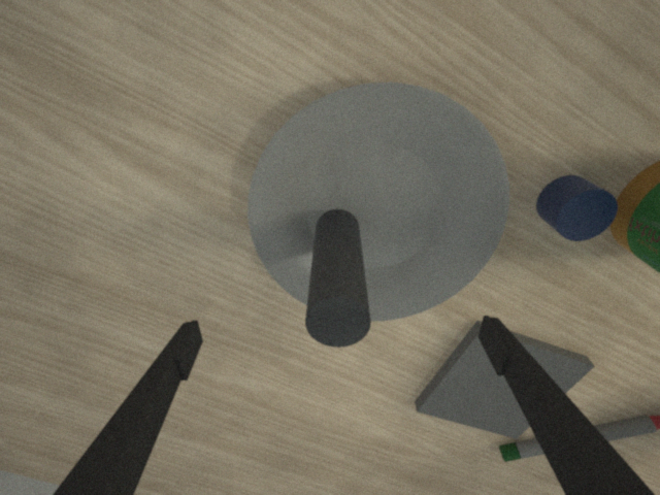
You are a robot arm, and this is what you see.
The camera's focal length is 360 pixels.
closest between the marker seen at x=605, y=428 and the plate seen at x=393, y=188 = plate
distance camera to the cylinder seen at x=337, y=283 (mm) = 147
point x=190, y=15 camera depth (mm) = 169
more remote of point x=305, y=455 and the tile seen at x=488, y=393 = point x=305, y=455
